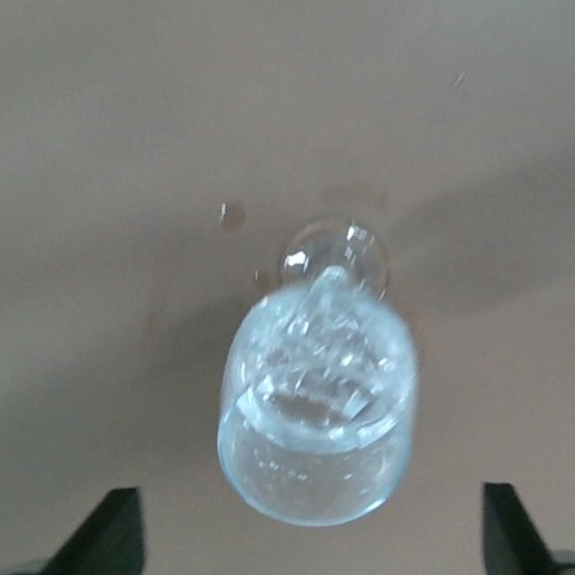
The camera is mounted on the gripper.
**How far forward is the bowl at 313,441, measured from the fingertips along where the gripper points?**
~67 millimetres

